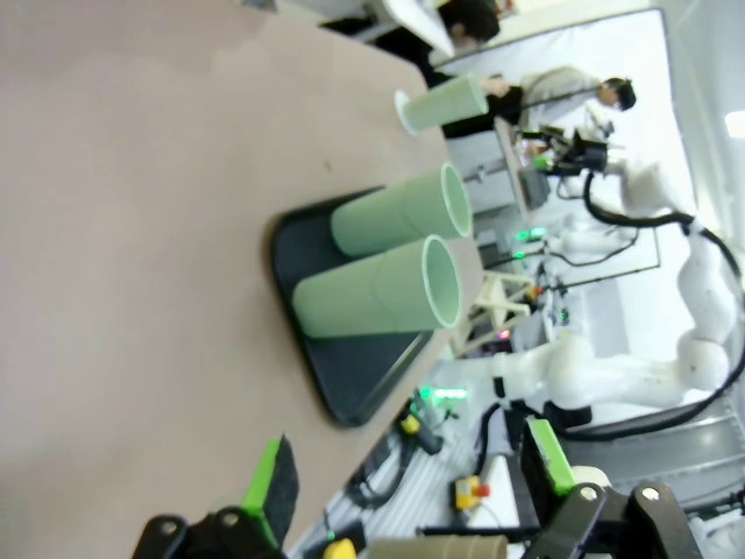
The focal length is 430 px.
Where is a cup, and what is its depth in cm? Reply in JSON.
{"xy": [402, 290], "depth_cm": 36.7}
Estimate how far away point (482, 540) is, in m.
0.617
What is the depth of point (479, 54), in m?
2.541
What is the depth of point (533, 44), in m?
2.375
